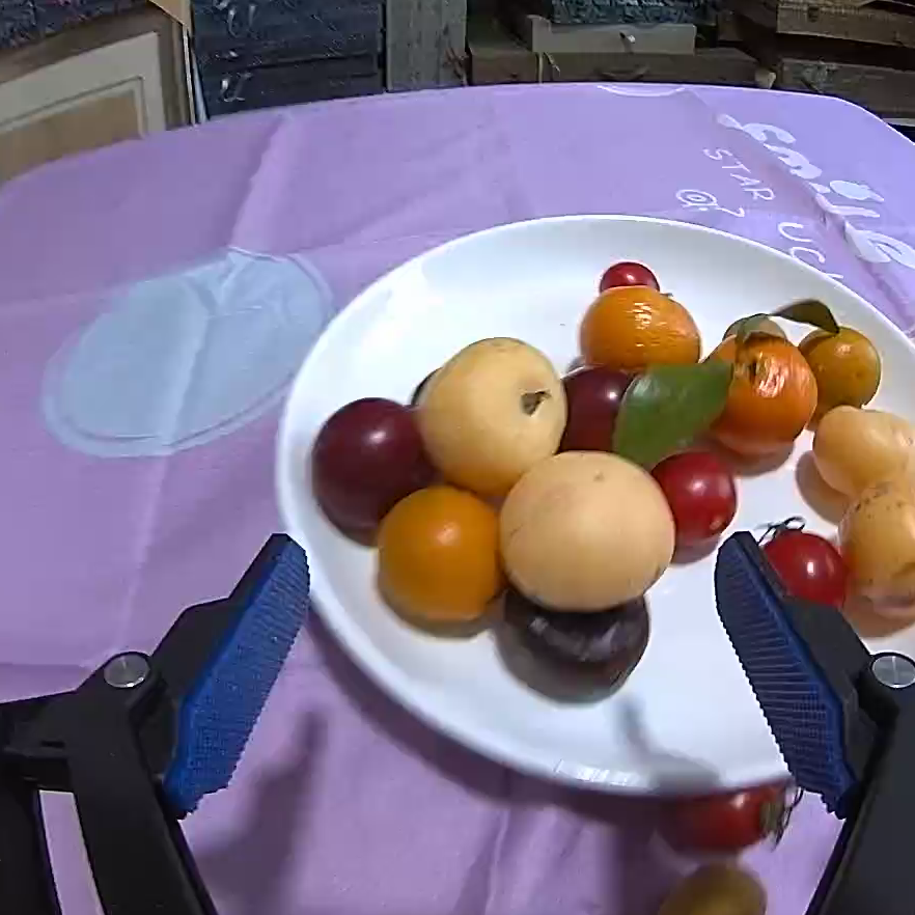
- 2 centimeters wide hole, the pale pear pass or not
Answer yes or no.
- No
